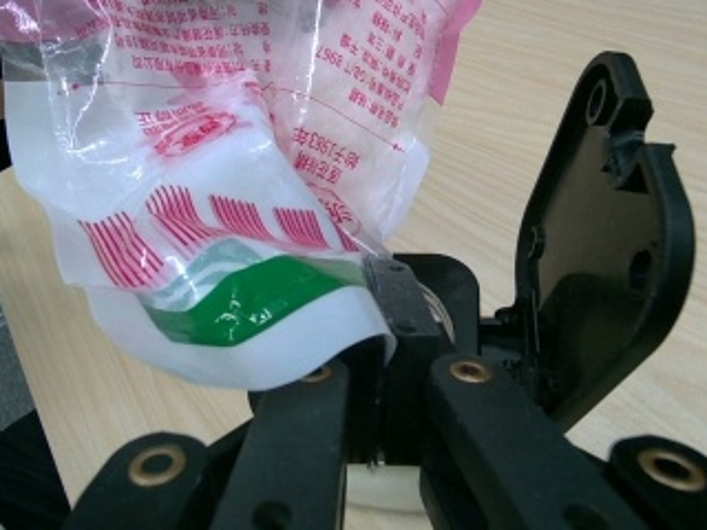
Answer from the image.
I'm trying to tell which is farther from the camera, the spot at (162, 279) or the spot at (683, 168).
The spot at (683, 168)
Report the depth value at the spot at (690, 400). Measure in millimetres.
214 mm
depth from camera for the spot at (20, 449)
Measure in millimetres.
333 mm
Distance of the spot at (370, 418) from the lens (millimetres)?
83 mm
